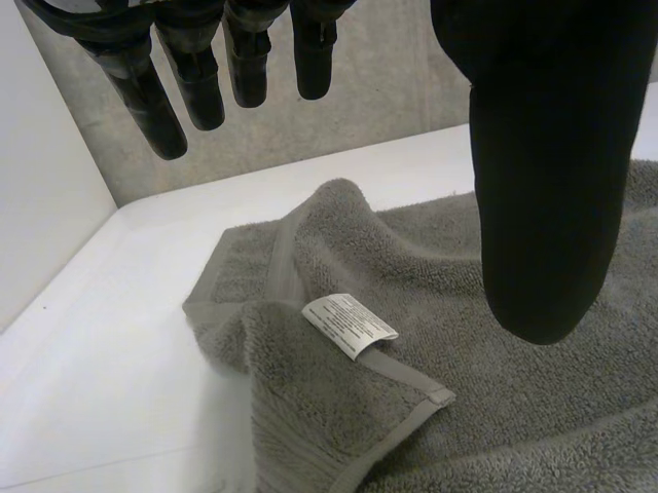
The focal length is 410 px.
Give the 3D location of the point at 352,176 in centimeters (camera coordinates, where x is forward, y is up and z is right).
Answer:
(58.7, 10.7, 3.2)

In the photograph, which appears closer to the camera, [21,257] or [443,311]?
[443,311]

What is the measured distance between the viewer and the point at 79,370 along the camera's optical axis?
12.53 inches

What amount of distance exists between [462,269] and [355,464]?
0.162 metres

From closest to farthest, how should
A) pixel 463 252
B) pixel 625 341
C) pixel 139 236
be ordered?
1. pixel 625 341
2. pixel 463 252
3. pixel 139 236

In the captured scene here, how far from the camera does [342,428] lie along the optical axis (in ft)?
0.605

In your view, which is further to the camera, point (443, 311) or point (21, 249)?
point (21, 249)

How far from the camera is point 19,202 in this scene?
47.4 centimetres

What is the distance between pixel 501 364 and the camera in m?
0.228

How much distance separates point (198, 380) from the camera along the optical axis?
27.8 centimetres

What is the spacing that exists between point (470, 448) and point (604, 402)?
0.236 feet

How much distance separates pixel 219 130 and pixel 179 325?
1.412 ft

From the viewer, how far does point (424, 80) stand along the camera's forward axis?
67.0cm

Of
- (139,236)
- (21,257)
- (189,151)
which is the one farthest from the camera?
(189,151)

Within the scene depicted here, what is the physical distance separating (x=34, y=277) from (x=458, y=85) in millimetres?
676

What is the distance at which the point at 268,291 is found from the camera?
0.350m

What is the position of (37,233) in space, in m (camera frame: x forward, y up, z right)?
(0.491, 0.020, -0.359)

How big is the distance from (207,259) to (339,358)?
26.8 centimetres

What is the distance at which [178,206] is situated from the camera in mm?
630

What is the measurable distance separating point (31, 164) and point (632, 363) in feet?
2.108

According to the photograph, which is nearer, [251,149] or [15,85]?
[15,85]

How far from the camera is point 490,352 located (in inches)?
9.27

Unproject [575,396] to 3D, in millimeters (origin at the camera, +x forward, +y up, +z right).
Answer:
(201, -74, 123)
